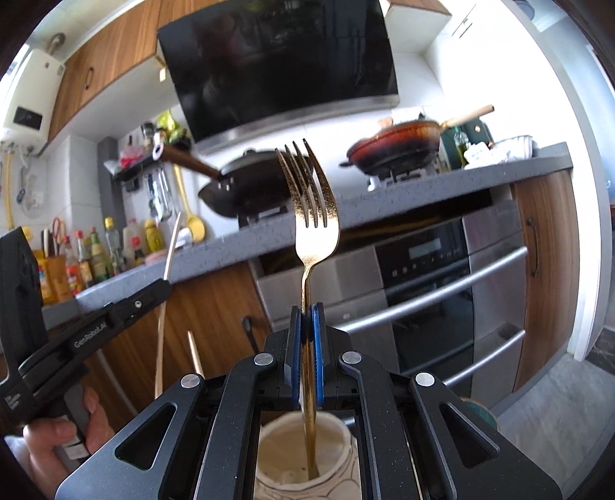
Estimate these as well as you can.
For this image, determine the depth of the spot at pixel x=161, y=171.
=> 83 centimeters
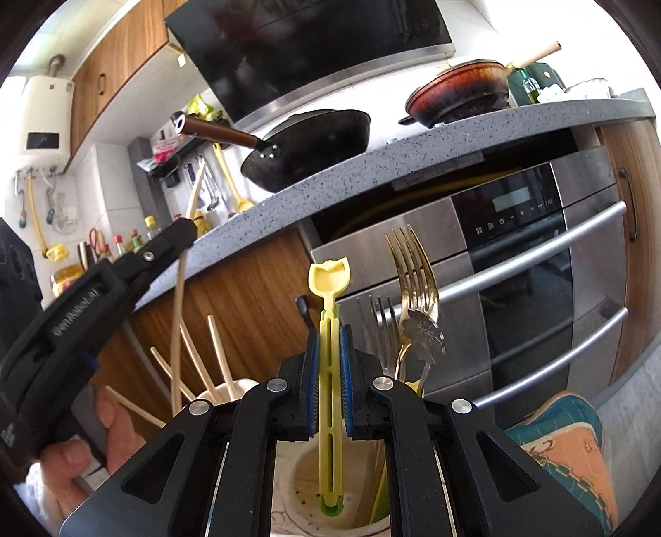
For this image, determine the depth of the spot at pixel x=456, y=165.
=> 37 centimeters
